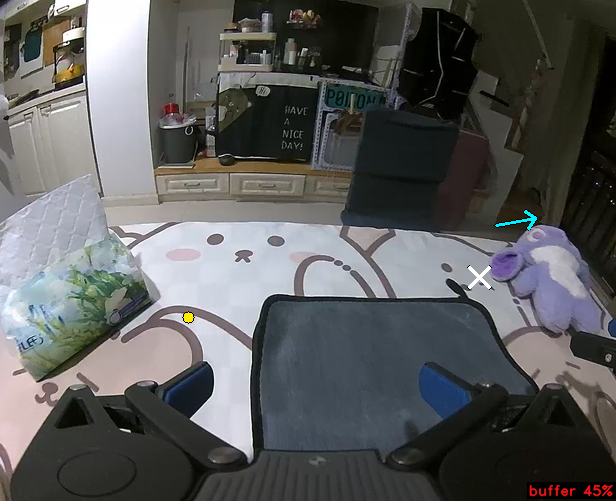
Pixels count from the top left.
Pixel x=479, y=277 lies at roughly 17.5 inches from the camera.
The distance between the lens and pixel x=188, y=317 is 12.7 inches.
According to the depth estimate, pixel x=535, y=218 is 91.6 inches from the camera.
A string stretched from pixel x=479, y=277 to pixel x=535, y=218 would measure 103.9 inches.
